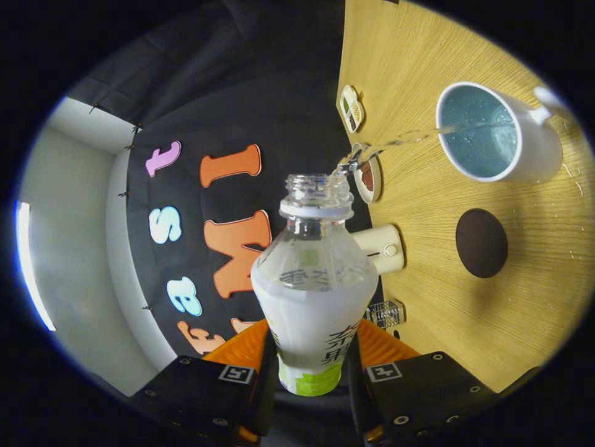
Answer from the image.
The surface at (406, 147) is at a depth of 13 in.
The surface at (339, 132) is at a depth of 29 in.
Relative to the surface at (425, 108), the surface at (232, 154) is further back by 23 in.
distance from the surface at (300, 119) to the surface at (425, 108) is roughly 26 in
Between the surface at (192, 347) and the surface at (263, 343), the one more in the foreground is the surface at (263, 343).
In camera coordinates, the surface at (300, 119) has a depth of 30 in.
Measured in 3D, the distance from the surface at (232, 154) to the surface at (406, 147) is 28 in.
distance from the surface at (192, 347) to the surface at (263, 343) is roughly 48 in
